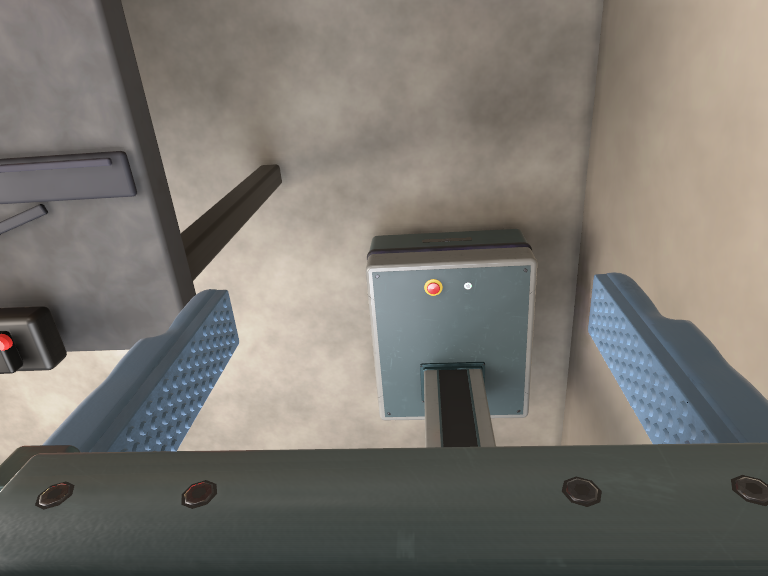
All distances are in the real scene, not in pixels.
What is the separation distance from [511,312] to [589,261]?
29.9 centimetres

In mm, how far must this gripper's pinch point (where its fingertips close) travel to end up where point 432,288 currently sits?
1199

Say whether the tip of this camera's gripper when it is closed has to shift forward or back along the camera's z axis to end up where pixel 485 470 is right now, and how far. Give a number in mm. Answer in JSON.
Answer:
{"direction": "back", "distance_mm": 93}

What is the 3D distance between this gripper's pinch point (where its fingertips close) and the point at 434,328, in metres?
1.268

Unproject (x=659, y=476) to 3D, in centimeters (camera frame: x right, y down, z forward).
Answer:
(3.6, 2.4, 6.8)

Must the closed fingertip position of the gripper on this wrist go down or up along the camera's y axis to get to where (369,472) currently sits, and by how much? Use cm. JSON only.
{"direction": "down", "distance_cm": 1.9}

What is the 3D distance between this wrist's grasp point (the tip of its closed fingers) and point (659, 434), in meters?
0.077

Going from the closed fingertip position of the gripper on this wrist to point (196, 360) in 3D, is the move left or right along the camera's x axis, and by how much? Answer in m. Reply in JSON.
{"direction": "left", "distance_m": 0.057}

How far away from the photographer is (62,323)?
2.616 feet

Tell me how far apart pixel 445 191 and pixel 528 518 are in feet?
4.905

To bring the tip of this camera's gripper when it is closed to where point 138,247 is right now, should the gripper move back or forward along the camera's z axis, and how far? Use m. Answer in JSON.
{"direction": "forward", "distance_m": 0.571}

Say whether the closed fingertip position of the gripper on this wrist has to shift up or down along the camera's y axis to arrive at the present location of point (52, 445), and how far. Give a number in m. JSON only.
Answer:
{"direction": "down", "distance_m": 0.022}

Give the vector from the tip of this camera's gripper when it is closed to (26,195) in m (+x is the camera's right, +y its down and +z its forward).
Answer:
(-0.484, -0.130, 0.533)

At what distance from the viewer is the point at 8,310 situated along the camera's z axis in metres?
0.745

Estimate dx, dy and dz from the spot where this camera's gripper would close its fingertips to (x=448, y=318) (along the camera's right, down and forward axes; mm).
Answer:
(166, 75, 1241)

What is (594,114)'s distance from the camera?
1.389 m

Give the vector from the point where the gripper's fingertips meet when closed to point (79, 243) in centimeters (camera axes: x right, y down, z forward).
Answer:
(-43.7, -7.0, 57.3)

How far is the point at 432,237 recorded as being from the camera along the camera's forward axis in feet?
4.931

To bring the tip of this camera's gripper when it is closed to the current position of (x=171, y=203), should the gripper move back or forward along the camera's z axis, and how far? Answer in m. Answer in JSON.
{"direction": "forward", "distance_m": 0.592}

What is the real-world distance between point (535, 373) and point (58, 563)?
1.817 m
